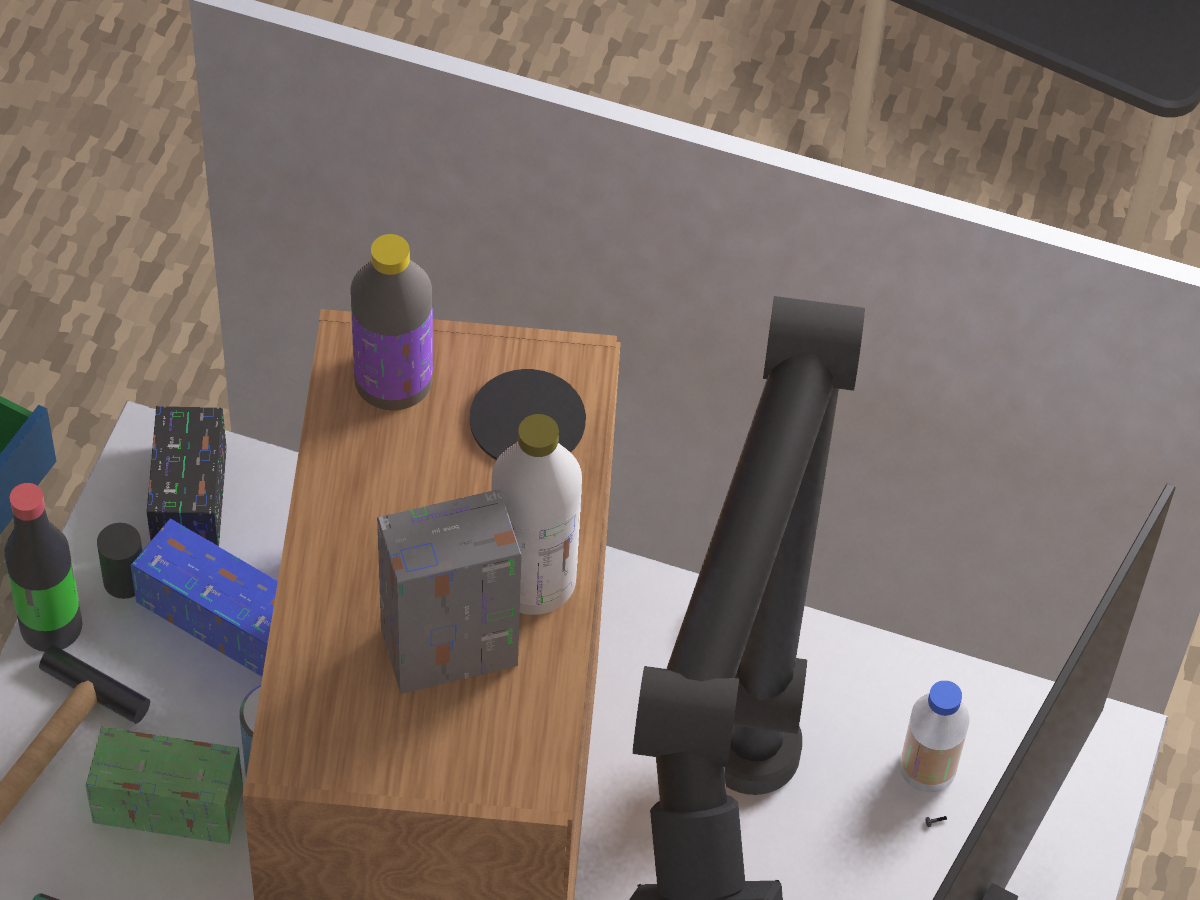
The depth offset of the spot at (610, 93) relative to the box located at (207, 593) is 4.4 feet.
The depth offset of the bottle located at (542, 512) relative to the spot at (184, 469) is -2.4 feet.
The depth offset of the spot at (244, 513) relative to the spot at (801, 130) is -3.9 feet.
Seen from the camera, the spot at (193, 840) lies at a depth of 10.5 feet.
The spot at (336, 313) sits 9.4 feet from the camera.
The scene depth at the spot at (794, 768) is 10.6 feet.
